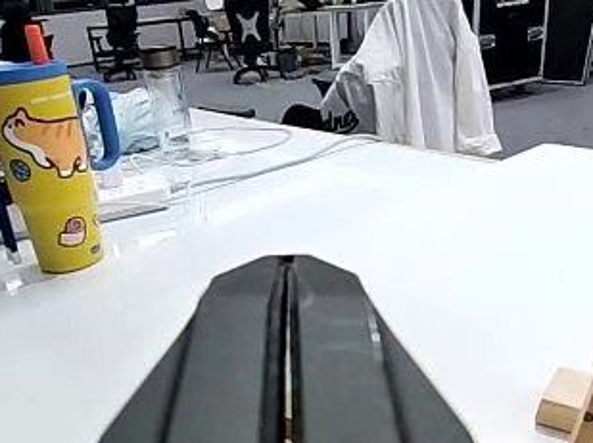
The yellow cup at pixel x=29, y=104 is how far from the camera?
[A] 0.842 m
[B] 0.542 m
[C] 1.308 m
[B] 0.542 m

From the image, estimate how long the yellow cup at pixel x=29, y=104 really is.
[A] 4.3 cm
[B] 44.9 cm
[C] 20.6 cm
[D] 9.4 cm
[C] 20.6 cm

